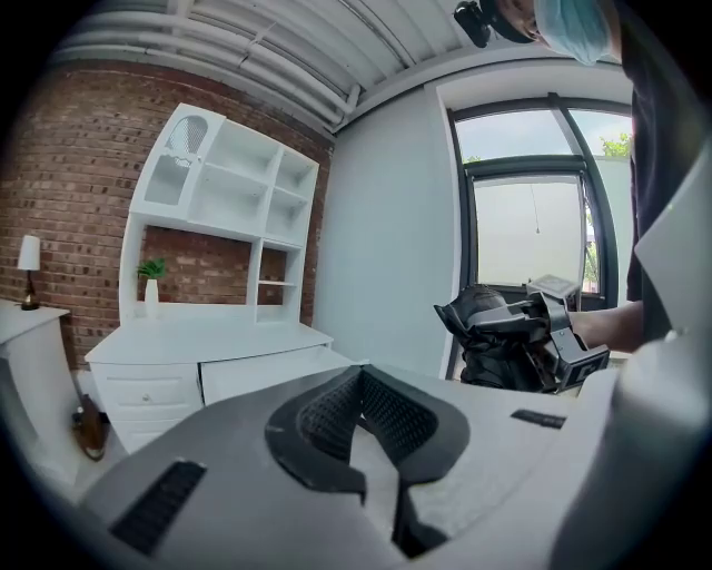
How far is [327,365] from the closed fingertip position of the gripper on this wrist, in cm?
62.8

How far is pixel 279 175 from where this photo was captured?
112.9 cm

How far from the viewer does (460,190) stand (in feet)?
3.164

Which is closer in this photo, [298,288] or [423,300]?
[423,300]

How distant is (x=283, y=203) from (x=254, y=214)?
0.228 metres

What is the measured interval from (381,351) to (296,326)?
1.819 ft

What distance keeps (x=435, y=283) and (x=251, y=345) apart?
3.049 ft

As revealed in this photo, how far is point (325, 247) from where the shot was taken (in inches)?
58.36

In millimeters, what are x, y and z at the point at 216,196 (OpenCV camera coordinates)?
(-916, -568, 823)

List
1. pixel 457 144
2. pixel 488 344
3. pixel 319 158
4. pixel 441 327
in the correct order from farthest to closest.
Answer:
pixel 319 158 → pixel 457 144 → pixel 441 327 → pixel 488 344

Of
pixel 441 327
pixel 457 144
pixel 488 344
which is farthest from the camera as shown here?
pixel 457 144

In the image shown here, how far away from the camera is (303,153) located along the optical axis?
1.321 metres

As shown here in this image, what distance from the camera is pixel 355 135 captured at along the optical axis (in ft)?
4.414

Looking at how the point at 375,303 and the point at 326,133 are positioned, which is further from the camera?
the point at 326,133

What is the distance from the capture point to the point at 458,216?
35.51 inches

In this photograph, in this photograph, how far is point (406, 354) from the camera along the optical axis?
2.998 ft

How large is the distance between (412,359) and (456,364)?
356 millimetres

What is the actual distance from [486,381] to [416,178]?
1107 millimetres

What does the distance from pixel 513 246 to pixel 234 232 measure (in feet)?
5.623

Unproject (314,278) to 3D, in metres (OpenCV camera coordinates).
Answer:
(-0.412, -0.051, 1.546)

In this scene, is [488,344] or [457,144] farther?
[457,144]

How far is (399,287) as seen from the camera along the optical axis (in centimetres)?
97.3

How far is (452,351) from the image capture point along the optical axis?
954mm

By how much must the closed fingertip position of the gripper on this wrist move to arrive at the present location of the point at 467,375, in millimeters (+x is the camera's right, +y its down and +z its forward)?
(162, 89, 106)

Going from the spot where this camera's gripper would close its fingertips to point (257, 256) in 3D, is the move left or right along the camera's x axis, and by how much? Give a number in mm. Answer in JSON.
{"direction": "left", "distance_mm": 603}

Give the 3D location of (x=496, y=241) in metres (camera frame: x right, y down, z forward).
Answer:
(0.934, -0.293, 0.931)

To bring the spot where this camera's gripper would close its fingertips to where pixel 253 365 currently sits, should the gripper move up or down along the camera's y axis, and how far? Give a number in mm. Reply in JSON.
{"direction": "down", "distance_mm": 245}
